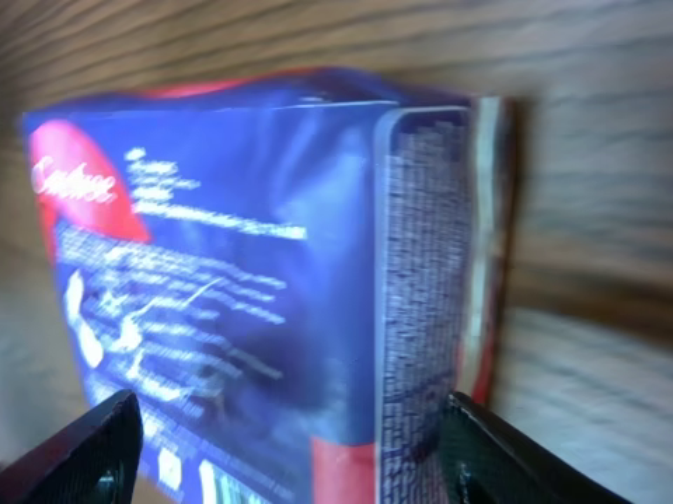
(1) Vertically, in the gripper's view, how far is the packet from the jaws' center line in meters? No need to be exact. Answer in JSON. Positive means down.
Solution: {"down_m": -0.04}
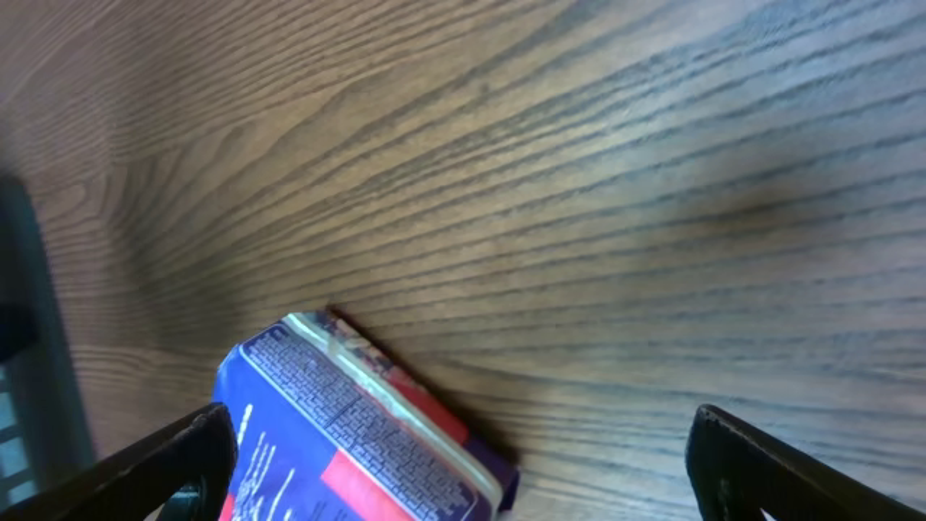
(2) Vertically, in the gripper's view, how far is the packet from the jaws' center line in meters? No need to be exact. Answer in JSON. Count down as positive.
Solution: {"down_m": 0.06}
